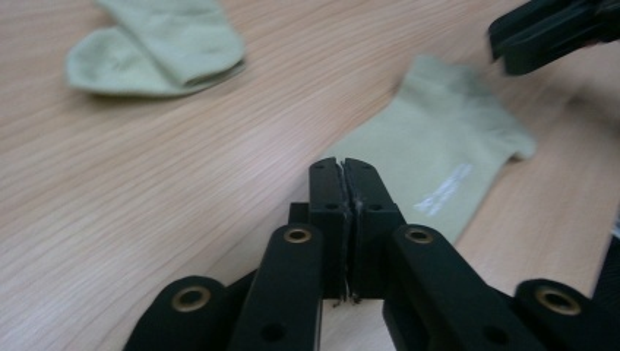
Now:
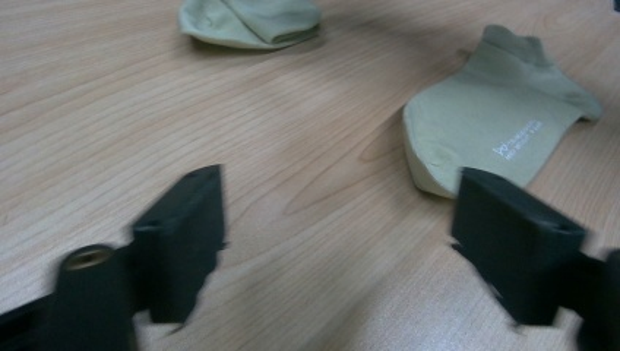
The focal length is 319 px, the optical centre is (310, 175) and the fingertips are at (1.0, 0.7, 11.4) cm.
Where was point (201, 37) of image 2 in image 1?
[91, 89]
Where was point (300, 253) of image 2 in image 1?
out of view
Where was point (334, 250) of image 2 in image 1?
out of view
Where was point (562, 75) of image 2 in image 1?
[499, 106]
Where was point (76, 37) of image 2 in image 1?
out of view
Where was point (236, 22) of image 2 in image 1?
[143, 64]
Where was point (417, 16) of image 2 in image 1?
[359, 42]
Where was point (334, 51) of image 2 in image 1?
[260, 90]
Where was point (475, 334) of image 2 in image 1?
out of view
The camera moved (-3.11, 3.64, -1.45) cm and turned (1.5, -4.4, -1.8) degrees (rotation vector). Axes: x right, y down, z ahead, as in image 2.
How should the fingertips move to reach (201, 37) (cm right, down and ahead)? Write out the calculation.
Same point in image 1: (91, 89)
Lens distortion: small
With the camera's turn undone = (91, 89) rotated by (-1.5, 4.4, 1.8) degrees = (129, 96)
Shift in x = 129 - 201 = -72 px
Pixels from centre = 129 - 310 = -181 px
Depth = (focal length × move right - pixels from centre × move ahead) / shift = (319 × (-3.11) - (-181) × (-1.45)) / (-72) = (-992.09 - 262.45) / (-72) = -1254.54 / (-72) = 17.4 cm
Right of the camera = (x - centre x) × depth / focal length = (201 - 310) × 17.4 / 319 = -5.9 cm
Down from the camera = (y - centre y) × depth / focal length = (37 - 175) × 17.4 / 319 = -7.5 cm
From the fingertips = (right, down, depth) - fingertips = (-5.9, -7.5, 17.4) - (1.0, 0.7, 11.4) = (-6.9, -8.2, 6.0) cm
Is that point where the fingertips would close? no
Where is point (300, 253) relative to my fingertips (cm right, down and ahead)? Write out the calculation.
Same point in image 1: out of view, so can't triangulate
Estimated depth ≈ 12.8 cm
Right of the camera = (x - centre x) × depth / focal length = (300 - 310) × 12.8 / 319 = -0.4 cm
Down from the camera = (y - centre y) × depth / focal length = (253 - 175) × 12.8 / 319 = 3.1 cm
From the fingertips = (right, down, depth) - fingertips = (-0.4, 3.1, 12.8) - (1.0, 0.7, 11.4) = (-1.4, 2.4, 1.4) cm
Is that point where the fingertips would close? no
